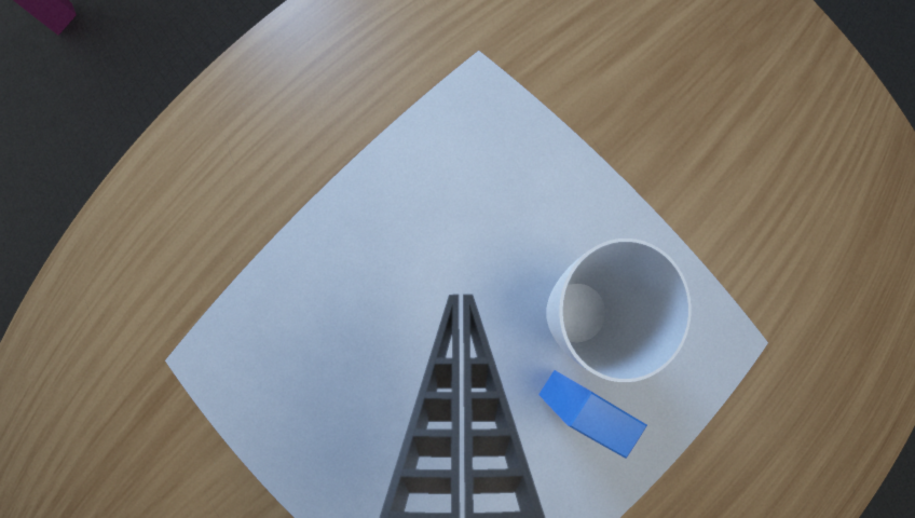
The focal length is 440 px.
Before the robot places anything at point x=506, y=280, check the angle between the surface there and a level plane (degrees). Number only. 0
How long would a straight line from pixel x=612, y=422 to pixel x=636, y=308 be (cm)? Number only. 6
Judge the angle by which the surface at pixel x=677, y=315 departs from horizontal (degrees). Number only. 87
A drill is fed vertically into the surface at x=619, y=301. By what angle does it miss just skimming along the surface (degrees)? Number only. 10
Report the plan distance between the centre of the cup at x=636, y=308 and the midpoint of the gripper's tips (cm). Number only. 6
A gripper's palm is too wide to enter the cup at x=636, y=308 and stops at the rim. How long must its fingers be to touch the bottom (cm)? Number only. 8
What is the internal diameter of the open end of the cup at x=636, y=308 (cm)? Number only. 5
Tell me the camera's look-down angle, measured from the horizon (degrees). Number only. 82
